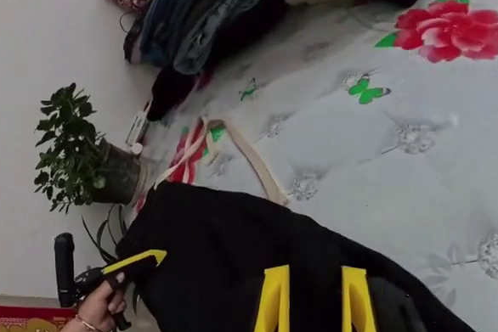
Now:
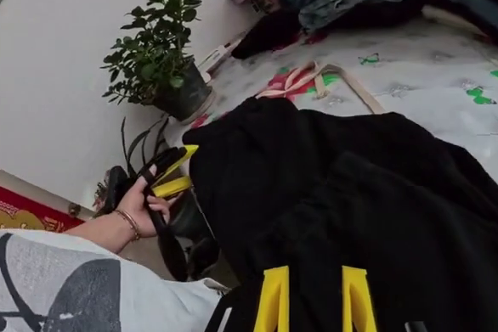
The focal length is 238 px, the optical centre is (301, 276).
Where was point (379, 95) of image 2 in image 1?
[258, 142]
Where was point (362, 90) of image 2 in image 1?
[243, 142]
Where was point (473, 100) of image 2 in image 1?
[359, 101]
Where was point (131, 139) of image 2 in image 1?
[95, 231]
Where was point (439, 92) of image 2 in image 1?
[317, 107]
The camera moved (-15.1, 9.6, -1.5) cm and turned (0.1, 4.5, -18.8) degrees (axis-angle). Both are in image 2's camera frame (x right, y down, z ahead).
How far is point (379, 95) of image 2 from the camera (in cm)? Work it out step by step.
In image 1: (258, 142)
Lens distortion: too large to triangulate
Estimated depth ≈ 32.5 cm
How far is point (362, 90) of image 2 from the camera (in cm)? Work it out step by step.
In image 1: (243, 142)
Lens distortion: too large to triangulate
Estimated depth ≈ 34.3 cm
